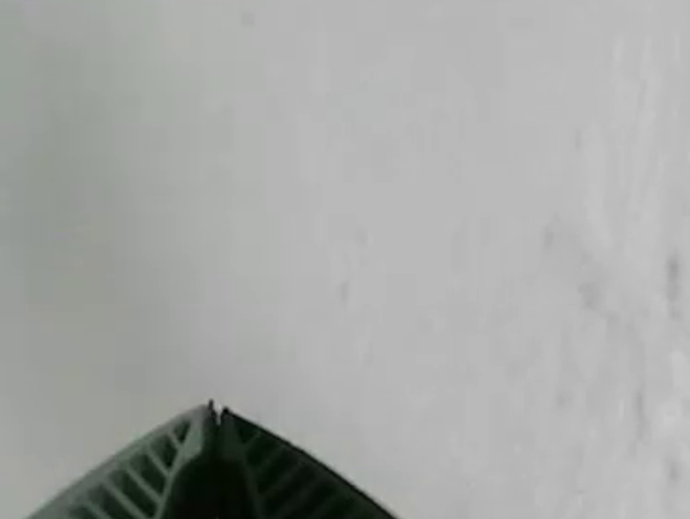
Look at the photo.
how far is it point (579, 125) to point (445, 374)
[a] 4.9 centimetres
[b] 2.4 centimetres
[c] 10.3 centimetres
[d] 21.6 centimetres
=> [c] 10.3 centimetres
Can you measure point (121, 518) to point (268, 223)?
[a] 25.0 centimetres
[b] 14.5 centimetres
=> [a] 25.0 centimetres
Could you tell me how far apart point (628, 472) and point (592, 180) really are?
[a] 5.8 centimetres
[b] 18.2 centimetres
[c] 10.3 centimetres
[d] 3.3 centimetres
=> [c] 10.3 centimetres
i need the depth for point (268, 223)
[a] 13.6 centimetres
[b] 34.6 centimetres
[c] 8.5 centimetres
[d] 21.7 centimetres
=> [b] 34.6 centimetres
